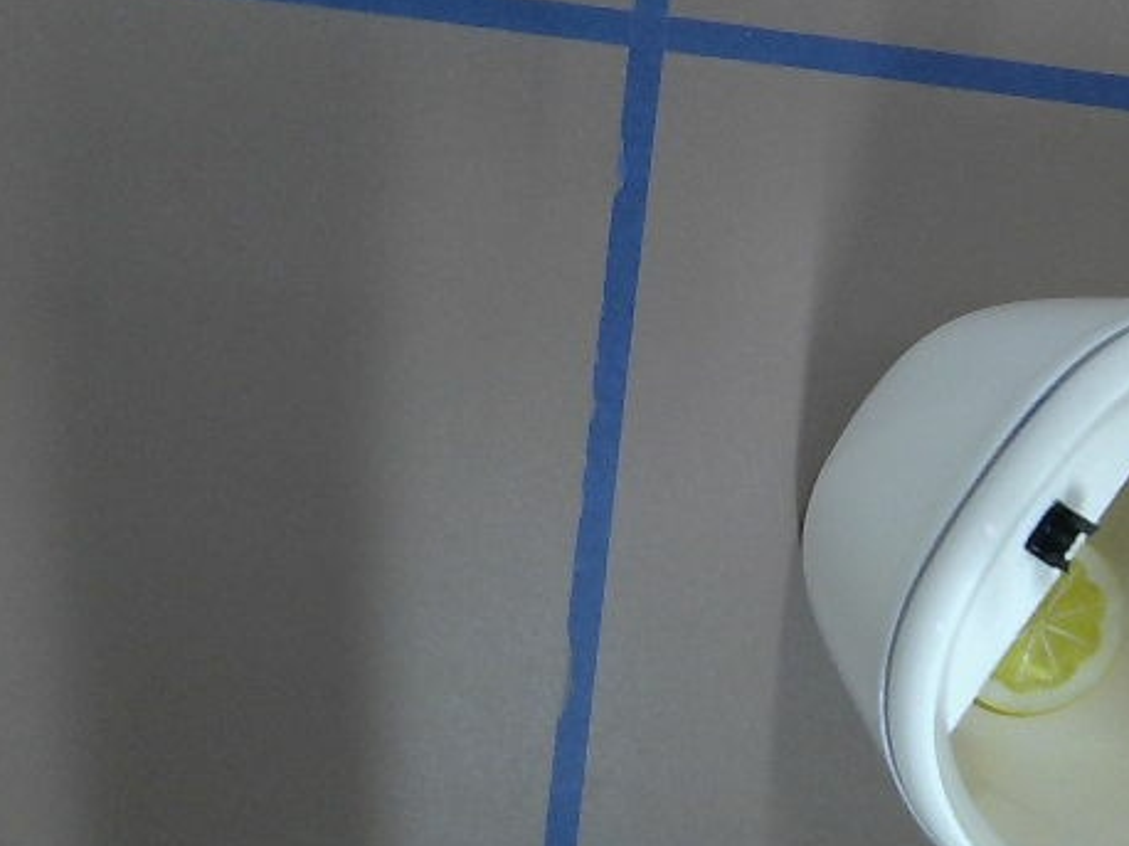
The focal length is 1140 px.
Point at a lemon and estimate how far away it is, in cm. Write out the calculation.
Pixel: (1066, 644)
Opposite edges: (1019, 713), (1112, 580)
Size in pixels = sqrt((1112 - 1019)^2 + (713 - 580)^2) = 162 px
Actual size: about 5.0 cm
Distance = focal length * actual size / size in pixels = 1140 * 5.0 / 162 = 35.2 cm
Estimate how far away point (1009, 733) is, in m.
0.335
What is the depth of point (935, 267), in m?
0.344
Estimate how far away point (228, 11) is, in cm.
31.7
